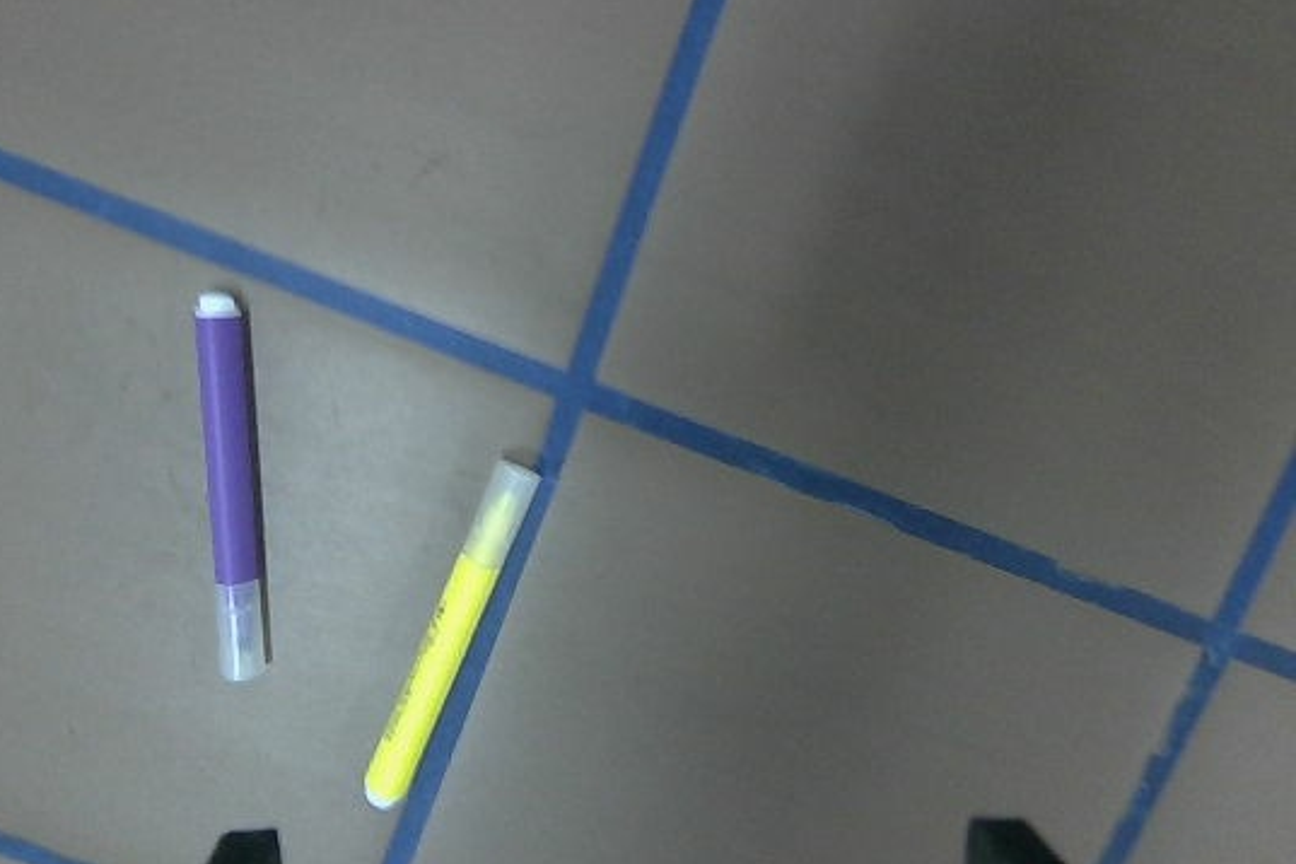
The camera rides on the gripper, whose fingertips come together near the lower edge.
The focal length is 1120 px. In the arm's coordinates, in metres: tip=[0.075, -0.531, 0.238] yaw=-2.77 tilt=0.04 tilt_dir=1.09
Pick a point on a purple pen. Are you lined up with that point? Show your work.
Purple pen: at (220, 322)
Spot straight below the gripper: (593, 517)
Error right in the picture: about -0.124 m
Error up in the picture: about 0.071 m
Picture right, in the arm's axes = (cos(yaw), sin(yaw)) = (cos(-2.77), sin(-2.77)) = (-0.932, -0.363)
Picture up, in the arm's axes = (-sin(yaw), cos(yaw)) = (0.363, -0.932)
Move = error right * picture right + error up * picture up = -0.124 * (-0.932, -0.363) + 0.071 * (0.363, -0.932) = (0.141, -0.021) m
New position = tip + move = (0.075, -0.531) + (0.141, -0.021) = (0.216, -0.552) m
Length of the move = sqrt(0.141^2 + (-0.021)^2) = 0.143 m
Lined up (within 0.02 m)? 0.143 >= 0.02, so no
